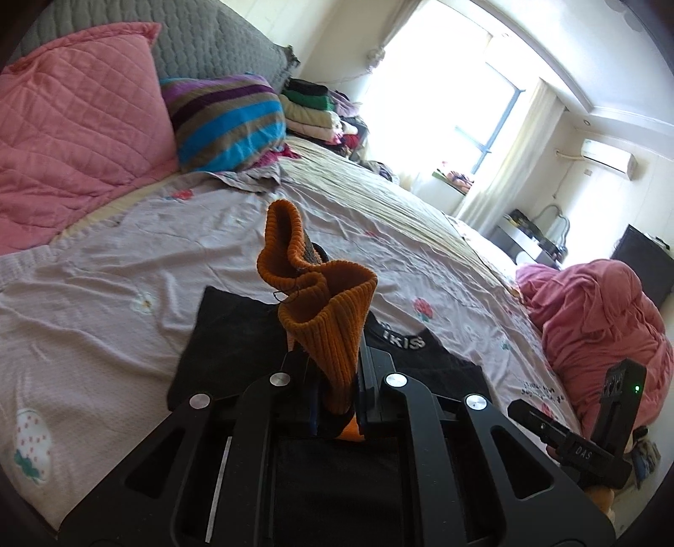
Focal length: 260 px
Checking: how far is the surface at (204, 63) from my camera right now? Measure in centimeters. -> Depth: 61.8 centimeters.
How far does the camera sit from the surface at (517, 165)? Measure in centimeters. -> Maybe 234.2 centimeters.
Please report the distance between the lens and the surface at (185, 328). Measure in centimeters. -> It's roughly 25.4 centimeters from the lens.
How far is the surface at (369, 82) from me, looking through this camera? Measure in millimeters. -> 2213 millimeters, roughly.
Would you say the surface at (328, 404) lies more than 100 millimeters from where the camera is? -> no
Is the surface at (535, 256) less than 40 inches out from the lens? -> no
